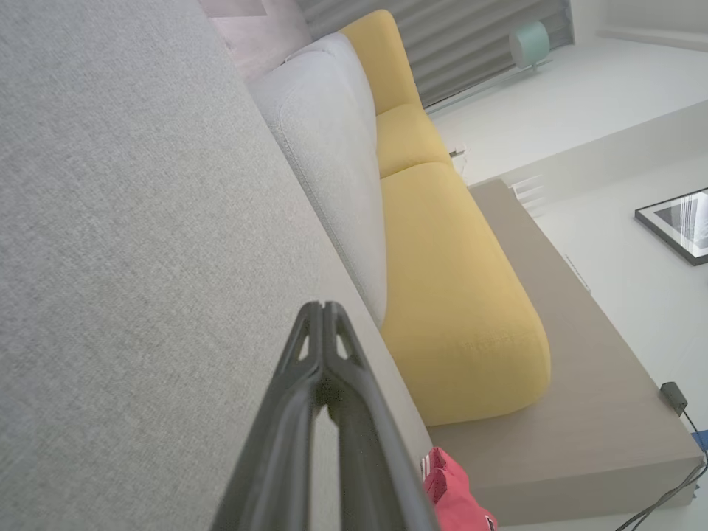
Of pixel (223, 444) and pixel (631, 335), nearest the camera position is pixel (223, 444).
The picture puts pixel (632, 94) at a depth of 210 cm.
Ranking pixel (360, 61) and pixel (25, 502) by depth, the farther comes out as pixel (360, 61).
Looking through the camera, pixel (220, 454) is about 20 cm away.
